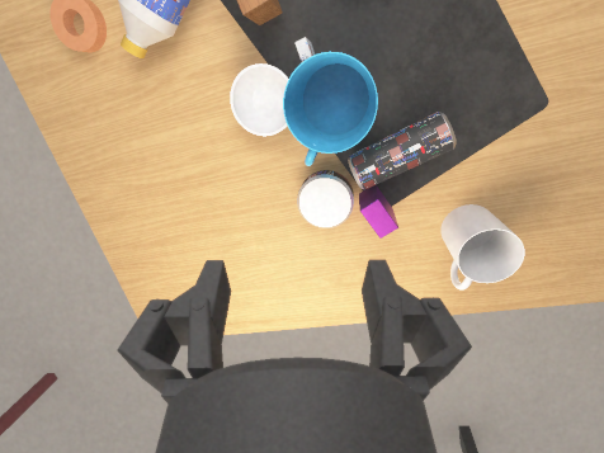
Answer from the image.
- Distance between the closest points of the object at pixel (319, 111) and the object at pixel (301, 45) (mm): 7 millimetres
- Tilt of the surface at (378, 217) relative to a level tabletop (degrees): 0°
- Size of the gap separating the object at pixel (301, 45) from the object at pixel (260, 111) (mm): 27 millimetres
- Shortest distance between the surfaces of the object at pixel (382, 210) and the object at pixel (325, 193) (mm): 8 millimetres
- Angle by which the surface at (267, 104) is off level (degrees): 0°
